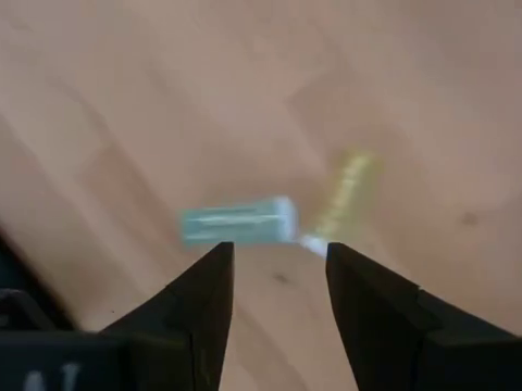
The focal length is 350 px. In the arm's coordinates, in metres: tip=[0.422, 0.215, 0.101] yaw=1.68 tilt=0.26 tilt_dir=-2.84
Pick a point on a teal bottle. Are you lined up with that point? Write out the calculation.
Teal bottle: at (234, 221)
Spot straight below the gripper: (280, 214)
Error right in the picture ≈ -0.026 m
Error up in the picture ≈ -0.004 m
Picture right, in the arm's axes = (cos(yaw), sin(yaw)) = (cos(1.68), sin(1.68)) = (-0.109, 0.994)
Picture up, in the arm's axes = (-sin(yaw), cos(yaw)) = (-0.994, -0.109)
Move = error right · picture right + error up · picture up = -0.026 · (-0.109, 0.994) + (-0.004) · (-0.994, -0.109) = (0.007, -0.025) m
New position = tip + move = (0.422, 0.215) + (0.007, -0.025) = (0.429, 0.190) m
Distance to move = √(0.007² + (-0.025)²) = 0.026 m
Lined up (within 0.02 m)? 0.026 ≥ 0.02, so no
